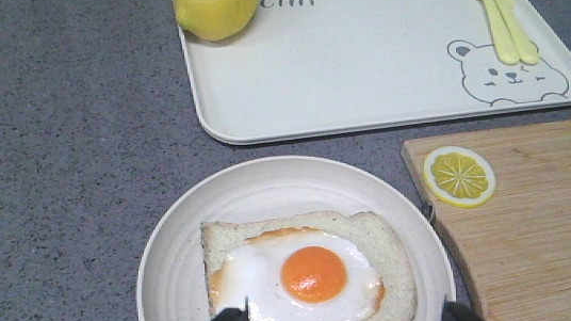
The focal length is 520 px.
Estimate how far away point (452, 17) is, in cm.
56.0
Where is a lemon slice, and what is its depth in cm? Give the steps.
Position in the image: (458, 175)
Opposite edges: (424, 163), (493, 189)
Apparent size = sqrt((493 - 424)^2 + (189 - 163)^2) = 74 px
Real size: about 5.7 cm
Distance = focal length * real size / apparent size = 520 * 5.7 / 74 = 40.1 cm
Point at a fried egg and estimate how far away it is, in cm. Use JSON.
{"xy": [309, 285], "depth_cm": 32.6}
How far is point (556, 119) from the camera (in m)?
0.493
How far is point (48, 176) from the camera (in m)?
0.374
